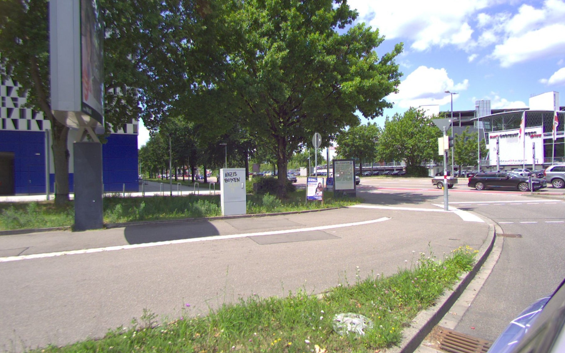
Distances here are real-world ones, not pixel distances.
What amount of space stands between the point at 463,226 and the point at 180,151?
48680 millimetres

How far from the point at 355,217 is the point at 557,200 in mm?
12489

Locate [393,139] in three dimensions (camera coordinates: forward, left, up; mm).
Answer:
(54410, -19353, 6212)

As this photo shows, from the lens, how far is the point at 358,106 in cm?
1860

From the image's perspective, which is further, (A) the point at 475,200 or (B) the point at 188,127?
(B) the point at 188,127

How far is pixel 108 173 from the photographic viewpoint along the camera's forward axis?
24.9 m

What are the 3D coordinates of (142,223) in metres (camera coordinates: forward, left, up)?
(8.37, 3.85, -1.24)

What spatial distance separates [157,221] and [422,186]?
27490mm

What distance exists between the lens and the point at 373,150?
66.3 meters

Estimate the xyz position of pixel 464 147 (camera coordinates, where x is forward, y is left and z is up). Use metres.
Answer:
(47.45, -27.48, 4.24)

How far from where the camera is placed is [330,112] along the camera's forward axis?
1622 centimetres

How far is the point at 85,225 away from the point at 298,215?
19.7ft

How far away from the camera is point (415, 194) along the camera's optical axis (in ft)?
76.1

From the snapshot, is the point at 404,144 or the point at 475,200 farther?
the point at 404,144

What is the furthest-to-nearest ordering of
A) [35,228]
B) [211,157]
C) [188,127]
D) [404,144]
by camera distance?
[404,144], [188,127], [211,157], [35,228]

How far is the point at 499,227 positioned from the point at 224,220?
7.85 metres

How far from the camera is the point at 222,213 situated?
960 cm

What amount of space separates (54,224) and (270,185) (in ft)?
56.1

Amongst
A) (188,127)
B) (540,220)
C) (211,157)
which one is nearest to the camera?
(540,220)

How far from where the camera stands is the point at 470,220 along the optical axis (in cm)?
992

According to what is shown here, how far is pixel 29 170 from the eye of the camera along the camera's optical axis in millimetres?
22357

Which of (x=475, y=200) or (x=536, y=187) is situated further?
(x=536, y=187)

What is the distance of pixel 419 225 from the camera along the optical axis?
8478 mm
